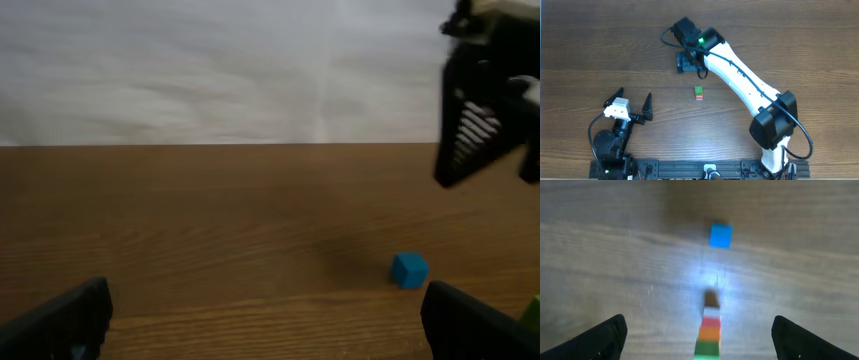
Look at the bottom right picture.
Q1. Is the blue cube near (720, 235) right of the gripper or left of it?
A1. right

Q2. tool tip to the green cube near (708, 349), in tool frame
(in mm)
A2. right 9, then down 88, then forward 46

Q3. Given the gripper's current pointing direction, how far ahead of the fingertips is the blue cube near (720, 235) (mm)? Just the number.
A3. 132

